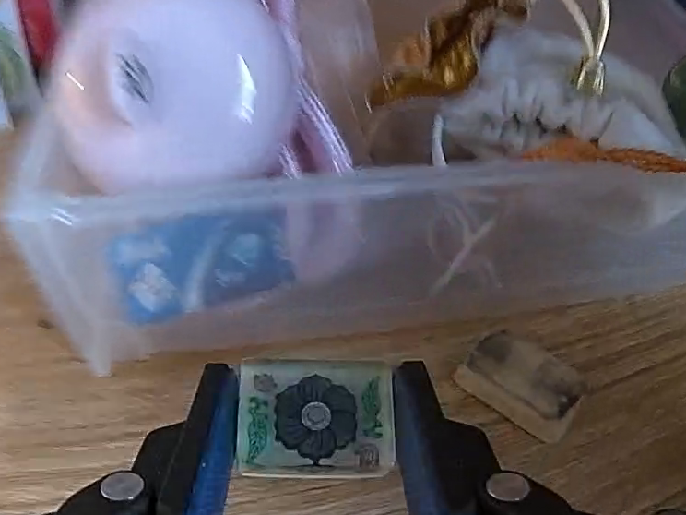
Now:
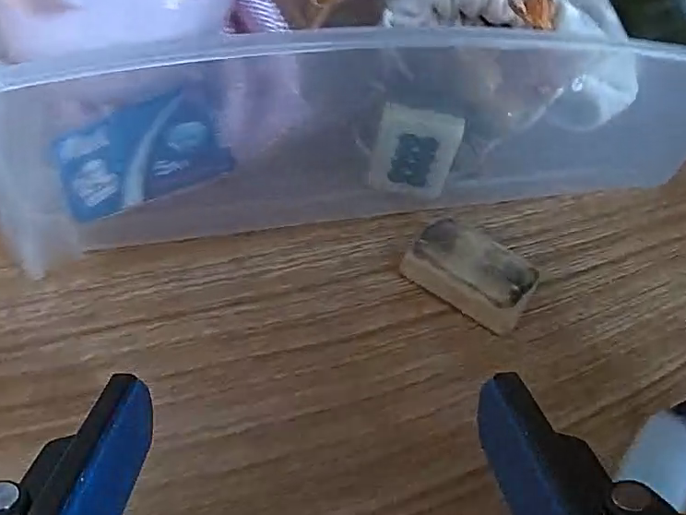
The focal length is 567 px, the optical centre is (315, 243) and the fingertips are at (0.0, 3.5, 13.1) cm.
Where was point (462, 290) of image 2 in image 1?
[514, 403]
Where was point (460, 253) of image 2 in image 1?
[512, 366]
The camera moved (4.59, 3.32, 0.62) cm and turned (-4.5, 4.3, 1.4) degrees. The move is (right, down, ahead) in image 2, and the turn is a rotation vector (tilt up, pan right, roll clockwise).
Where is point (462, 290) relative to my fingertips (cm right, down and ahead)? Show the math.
Match in image 1: (514, 403)
Lens distortion: too large to triangulate
Depth by eye ≈ 17.6 cm
Right of the camera = (x − centre x) × depth / focal length = (462 − 315) × 17.6 / 567 = 4.6 cm
Down from the camera = (y − centre y) × depth / focal length = (290 − 243) × 17.6 / 567 = 1.5 cm
Offset = (right, down, depth) − fingertips = (4.6, 1.5, 17.6) − (0.0, 3.5, 13.1) = (4.6, -2.0, 4.5) cm
Between the fingers? no
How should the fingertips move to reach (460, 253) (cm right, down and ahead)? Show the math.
Match in image 1: (512, 366)
Lens distortion: too large to triangulate
Depth by eye ≈ 18.4 cm
Right of the camera = (x − centre x) × depth / focal length = (460 − 315) × 18.4 / 567 = 4.7 cm
Down from the camera = (y − centre y) × depth / focal length = (253 − 243) × 18.4 / 567 = 0.3 cm
Offset = (right, down, depth) − fingertips = (4.7, 0.3, 18.4) − (0.0, 3.5, 13.1) = (4.7, -3.2, 5.3) cm
Between the fingers? no
